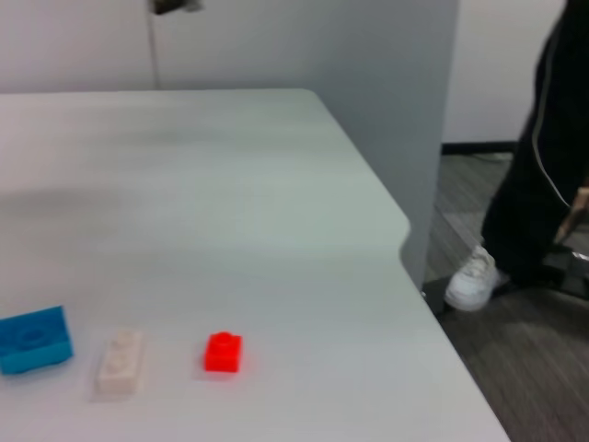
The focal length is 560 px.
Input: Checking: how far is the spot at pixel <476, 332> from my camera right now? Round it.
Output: It's 54 in away.
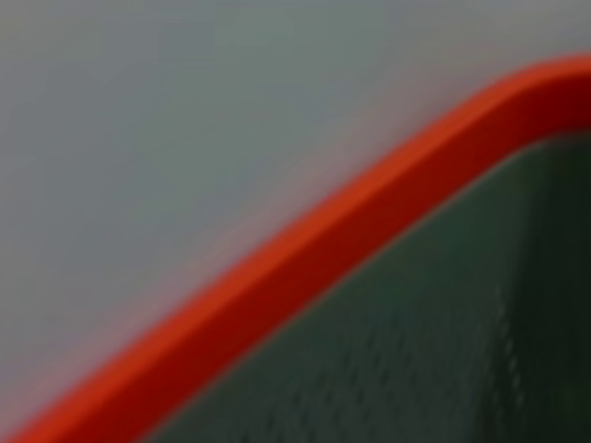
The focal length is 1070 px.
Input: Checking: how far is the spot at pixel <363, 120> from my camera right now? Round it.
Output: It's 12 in away.
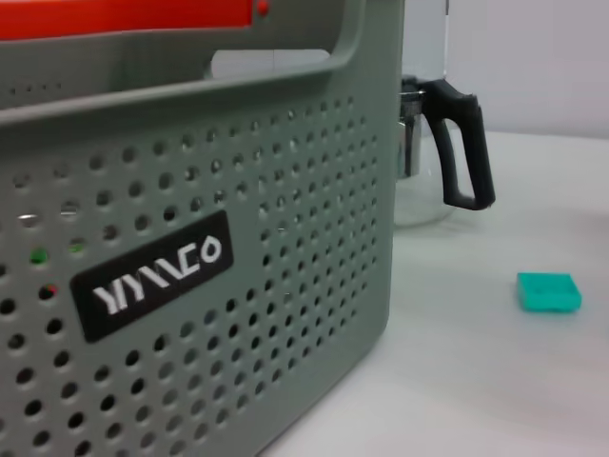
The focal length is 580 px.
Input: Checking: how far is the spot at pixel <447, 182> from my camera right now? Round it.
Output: It's 19 in away.
